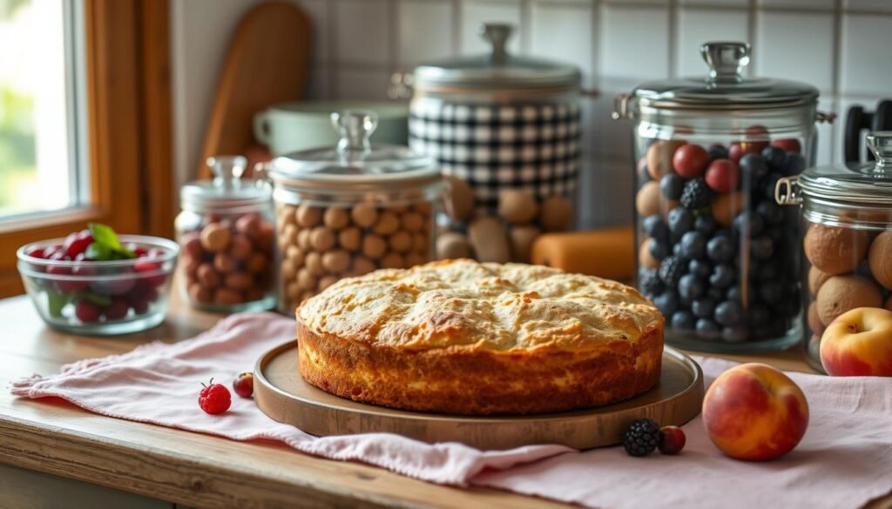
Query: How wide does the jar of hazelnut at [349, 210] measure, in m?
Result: The jar of hazelnut at [349, 210] is roughly 0.16 meters across.
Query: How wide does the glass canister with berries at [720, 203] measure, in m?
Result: The glass canister with berries at [720, 203] is roughly 0.15 meters across.
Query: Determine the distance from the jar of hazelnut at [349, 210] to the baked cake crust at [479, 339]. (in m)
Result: The distance from the jar of hazelnut at [349, 210] to the baked cake crust at [479, 339] is 0.34 meters.
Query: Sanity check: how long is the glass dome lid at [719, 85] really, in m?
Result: Tip to tip, the glass dome lid at [719, 85] measures about 0.16 meters.
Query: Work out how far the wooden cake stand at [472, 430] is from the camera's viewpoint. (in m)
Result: The depth of the wooden cake stand at [472, 430] is 1.23 meters.
